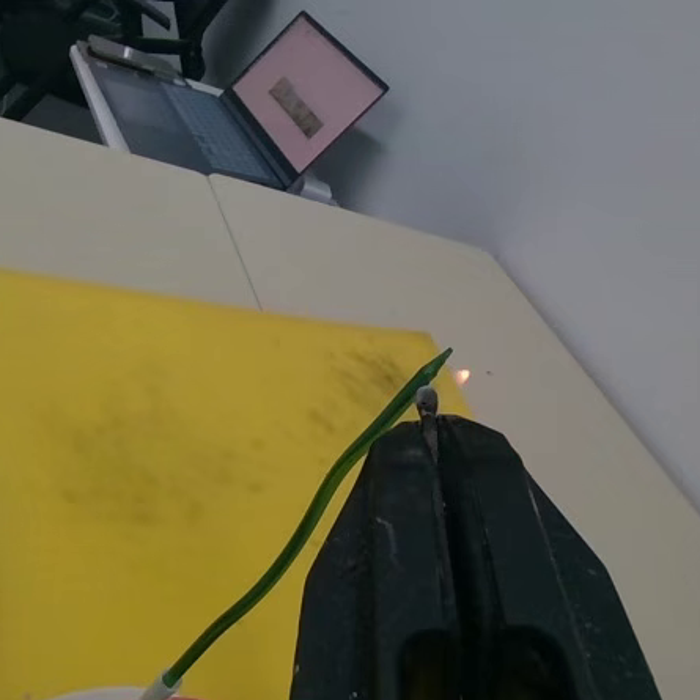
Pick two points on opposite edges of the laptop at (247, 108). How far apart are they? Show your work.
True span ~ 38.5 cm
Edge pixels: (120, 130), (385, 85)
Apparent span = sqrt((385 - 120)**2 + (130 - 85)**2) = 269 px
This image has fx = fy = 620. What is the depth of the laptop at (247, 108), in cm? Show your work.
Depth = focal length * true span / apparent span = 620 * 38.5 / 269 = 88.7 cm
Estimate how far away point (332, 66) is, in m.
0.97
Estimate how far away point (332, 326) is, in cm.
45.1
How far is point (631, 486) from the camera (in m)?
0.55
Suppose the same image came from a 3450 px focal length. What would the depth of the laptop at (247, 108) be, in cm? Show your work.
Depth = focal length * true span / apparent span = 3450 * 38.5 / 269 = 493.8 cm
